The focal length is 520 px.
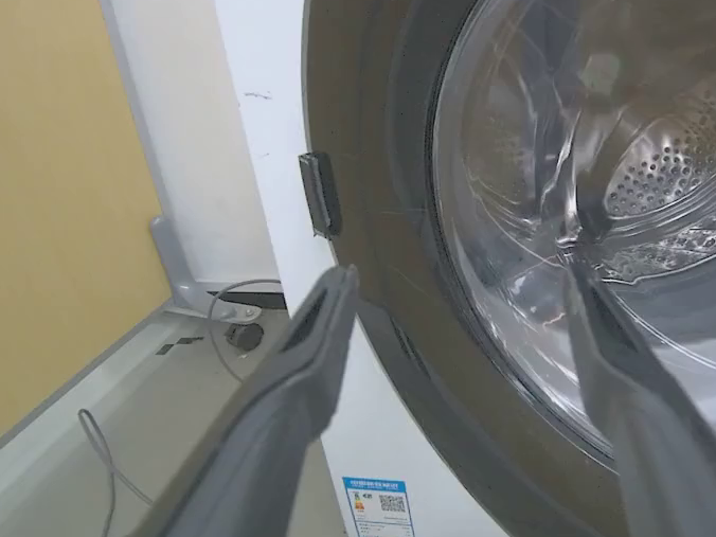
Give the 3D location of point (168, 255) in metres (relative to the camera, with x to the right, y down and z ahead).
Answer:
(-0.369, -0.026, 1.121)

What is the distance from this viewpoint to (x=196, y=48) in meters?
0.951

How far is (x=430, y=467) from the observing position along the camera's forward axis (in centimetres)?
52.1

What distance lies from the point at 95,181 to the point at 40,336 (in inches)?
10.48

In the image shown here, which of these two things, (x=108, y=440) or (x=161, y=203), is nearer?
(x=108, y=440)

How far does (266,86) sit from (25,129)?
2.128 ft

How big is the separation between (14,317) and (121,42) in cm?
49.4

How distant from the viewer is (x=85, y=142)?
0.952 meters

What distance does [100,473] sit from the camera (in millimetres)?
868

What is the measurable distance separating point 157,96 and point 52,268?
0.350m

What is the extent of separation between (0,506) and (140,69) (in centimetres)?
73.1

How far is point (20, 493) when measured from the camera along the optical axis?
86.6cm

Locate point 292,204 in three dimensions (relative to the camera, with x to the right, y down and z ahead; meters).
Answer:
(-0.049, -0.049, 0.418)

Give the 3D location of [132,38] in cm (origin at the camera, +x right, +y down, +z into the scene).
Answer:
(-39.1, -40.5, 97.9)

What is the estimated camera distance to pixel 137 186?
1.053m

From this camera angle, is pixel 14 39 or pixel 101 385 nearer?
pixel 14 39

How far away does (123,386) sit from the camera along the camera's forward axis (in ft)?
3.493

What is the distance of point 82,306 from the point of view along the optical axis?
97.4cm

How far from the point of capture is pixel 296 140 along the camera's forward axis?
0.391 m

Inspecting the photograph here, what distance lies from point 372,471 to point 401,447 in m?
0.053
